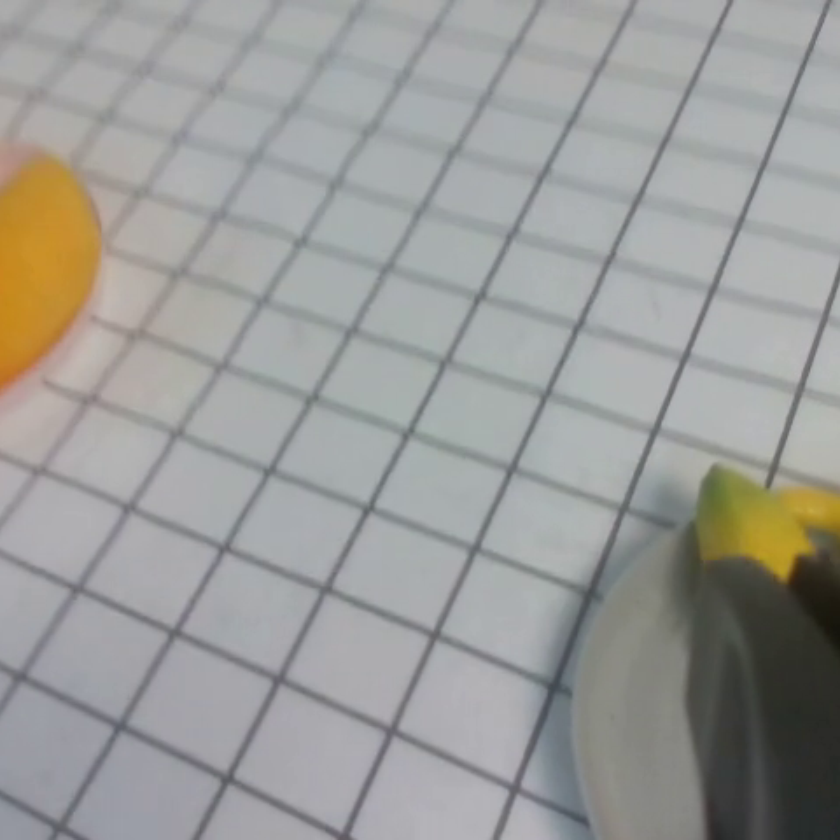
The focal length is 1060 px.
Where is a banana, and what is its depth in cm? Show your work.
Position in the image: (744, 520)
Edges: (696, 509), (807, 536)
Span in the image = sqrt((807 - 696)**2 + (536 - 509)**2) = 114 px
True span ~ 3.8 cm
Depth = focal length * true span / span in the image = 1060 * 3.8 / 114 = 35.3 cm
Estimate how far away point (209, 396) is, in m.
0.485
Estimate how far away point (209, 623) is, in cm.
42.2
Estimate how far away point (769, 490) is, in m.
0.421
